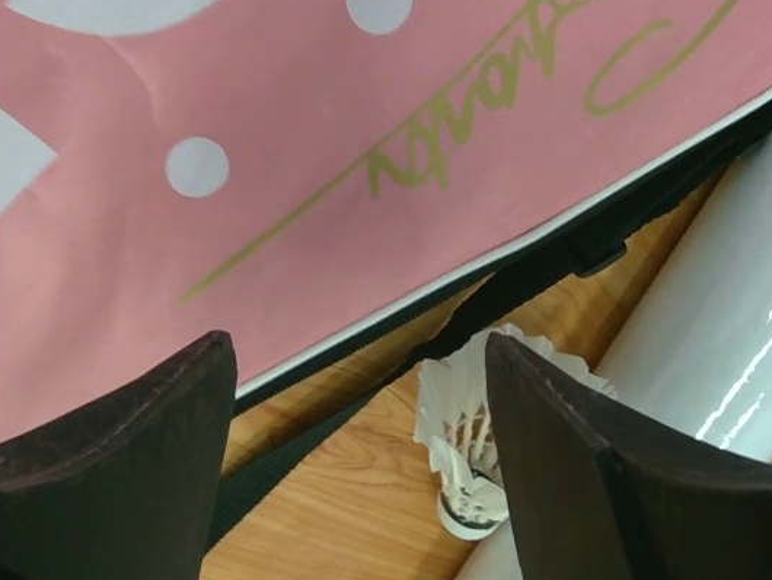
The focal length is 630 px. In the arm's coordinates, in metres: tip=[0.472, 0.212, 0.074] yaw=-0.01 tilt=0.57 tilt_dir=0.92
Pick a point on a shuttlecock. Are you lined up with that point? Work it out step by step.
Shuttlecock: at (453, 432)
Spot straight below the gripper: (298, 283)
Gap right in the image: about 0.046 m
Gap up in the image: about -0.057 m
Image right, in the arm's axes = (cos(yaw), sin(yaw)) = (cos(-0.01), sin(-0.01)) = (1.000, -0.010)
Image up, in the arm's axes = (-sin(yaw), cos(yaw)) = (0.010, 1.000)
Move = gap right * image right + gap up * image up = 0.046 * (1.000, -0.010) + (-0.057) * (0.010, 1.000) = (0.045, -0.057) m
Goal = tip + move = (0.472, 0.212) + (0.045, -0.057) = (0.517, 0.155) m
Distance to move = sqrt(0.045^2 + (-0.057)^2) = 0.073 m
Lined up (within 0.02 m)? 0.073 >= 0.02, so no
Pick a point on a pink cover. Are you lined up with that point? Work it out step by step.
Pink cover: at (127, 134)
Spot straight below the gripper: (298, 283)
Gap right in the image: about -0.039 m
Gap up in the image: about 0.046 m
Image right, in the arm's axes = (cos(yaw), sin(yaw)) = (cos(-0.01), sin(-0.01)) = (1.000, -0.010)
Image up, in the arm's axes = (-sin(yaw), cos(yaw)) = (0.010, 1.000)
Move = gap right * image right + gap up * image up = -0.039 * (1.000, -0.010) + 0.046 * (0.010, 1.000) = (-0.039, 0.046) m
Goal = tip + move = (0.472, 0.212) + (-0.039, 0.046) = (0.433, 0.258) m
Distance to move = sqrt((-0.039)^2 + 0.046^2) = 0.060 m
Lined up (within 0.02 m)? 0.060 >= 0.02, so no
